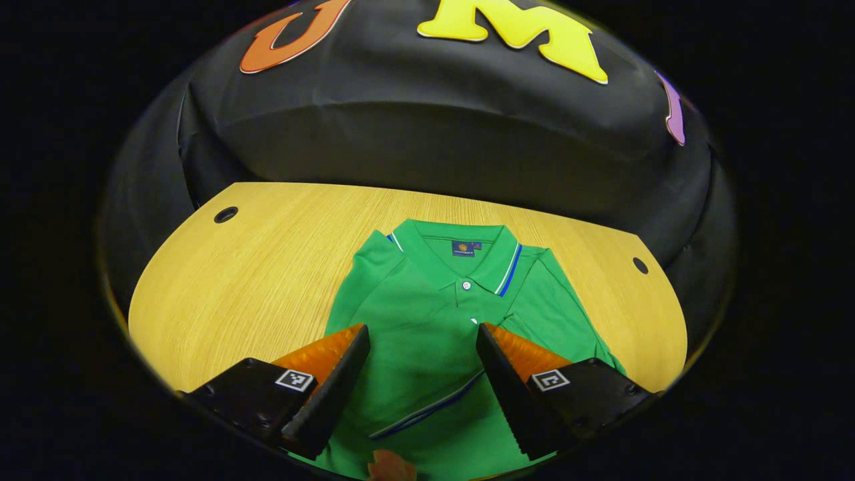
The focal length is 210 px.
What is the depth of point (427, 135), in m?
0.294
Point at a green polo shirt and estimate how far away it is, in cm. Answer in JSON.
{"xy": [443, 278], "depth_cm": 21.1}
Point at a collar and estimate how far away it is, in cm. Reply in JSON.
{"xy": [491, 274], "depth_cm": 21.9}
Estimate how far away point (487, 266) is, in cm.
22.8
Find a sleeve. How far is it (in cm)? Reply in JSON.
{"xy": [378, 256], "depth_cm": 21.8}
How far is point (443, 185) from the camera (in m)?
0.363
